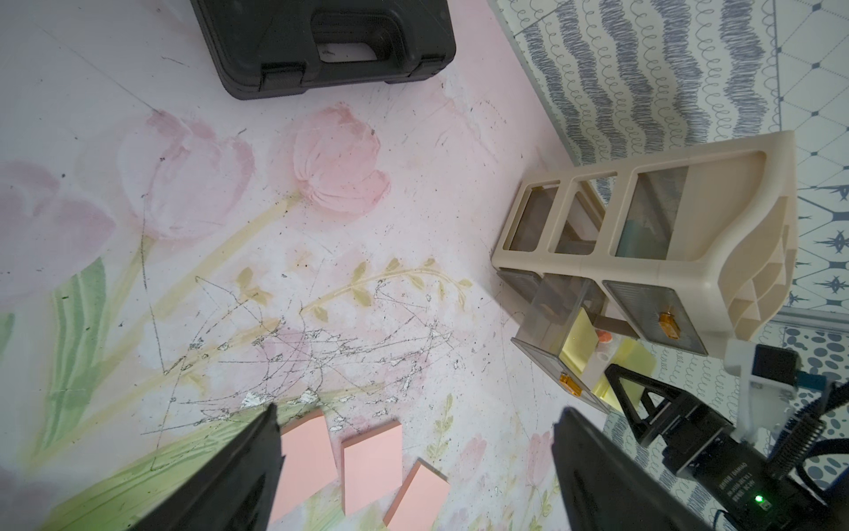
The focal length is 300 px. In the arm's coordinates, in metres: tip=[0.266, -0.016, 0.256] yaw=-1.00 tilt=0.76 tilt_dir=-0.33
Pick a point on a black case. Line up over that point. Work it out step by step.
Black case: pixel (263, 36)
Spot straight below the gripper: (271, 308)
Gap right in the image ≈ -0.015 m
Gap up in the image ≈ 0.199 m
Image right, in the arm's axes = (cos(yaw), sin(yaw)) = (cos(-1.00), sin(-1.00)) = (0.540, -0.841)
Image up, in the arm's axes = (-sin(yaw), cos(yaw)) = (0.841, 0.540)
Move = gap right × image right + gap up × image up = -0.015 × (0.540, -0.841) + 0.199 × (0.841, 0.540) = (0.159, 0.120) m
Target = tip + move = (0.266, -0.016) + (0.159, 0.120) = (0.425, 0.104) m
Length of the move = √(0.159² + 0.120²) = 0.199 m
Lined up before the move (within 0.02 m)? 0.199 ≥ 0.02, so no
